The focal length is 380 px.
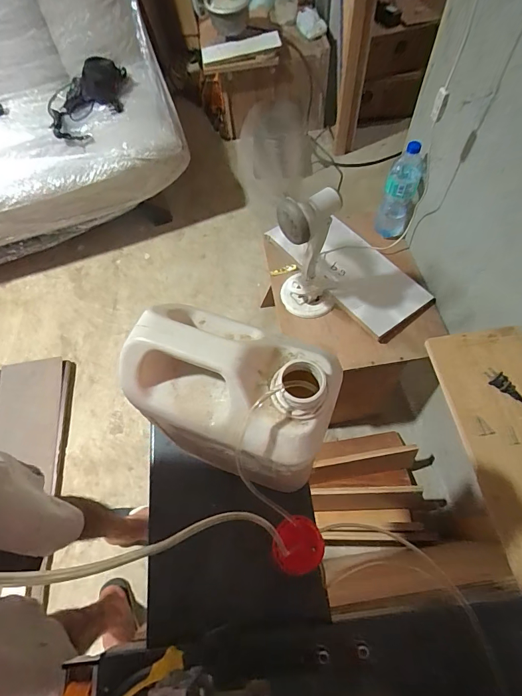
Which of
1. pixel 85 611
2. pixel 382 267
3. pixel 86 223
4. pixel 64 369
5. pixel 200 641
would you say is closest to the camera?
pixel 200 641

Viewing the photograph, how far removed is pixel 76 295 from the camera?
1.55 m

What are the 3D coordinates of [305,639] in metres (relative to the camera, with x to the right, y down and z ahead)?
(0.047, 0.305, 0.395)

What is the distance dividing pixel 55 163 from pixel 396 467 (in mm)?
1545

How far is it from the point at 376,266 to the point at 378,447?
514mm

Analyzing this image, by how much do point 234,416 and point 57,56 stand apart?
6.314 feet

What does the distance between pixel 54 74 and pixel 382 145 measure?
4.754ft

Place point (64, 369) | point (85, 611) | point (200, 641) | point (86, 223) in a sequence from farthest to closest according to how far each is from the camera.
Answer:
point (86, 223) → point (64, 369) → point (85, 611) → point (200, 641)

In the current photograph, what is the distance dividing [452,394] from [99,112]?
1.59 metres

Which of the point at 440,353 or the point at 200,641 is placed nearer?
the point at 200,641

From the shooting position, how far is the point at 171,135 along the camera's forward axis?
4.467ft

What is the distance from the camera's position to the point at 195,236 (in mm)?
1655

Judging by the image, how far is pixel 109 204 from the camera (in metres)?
1.52

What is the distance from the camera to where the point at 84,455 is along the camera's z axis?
4.090 ft

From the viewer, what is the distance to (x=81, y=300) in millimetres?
1549

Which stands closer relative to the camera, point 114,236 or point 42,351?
point 42,351

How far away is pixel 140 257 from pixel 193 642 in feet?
4.83

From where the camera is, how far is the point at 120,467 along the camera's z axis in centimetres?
121.2

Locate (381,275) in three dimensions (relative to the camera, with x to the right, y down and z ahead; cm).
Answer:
(32.5, -19.4, 101.8)

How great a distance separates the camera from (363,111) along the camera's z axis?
1.77 metres

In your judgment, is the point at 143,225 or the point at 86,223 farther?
the point at 143,225

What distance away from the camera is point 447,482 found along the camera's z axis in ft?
3.62

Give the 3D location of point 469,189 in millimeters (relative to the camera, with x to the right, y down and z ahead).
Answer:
(445, -337, 805)
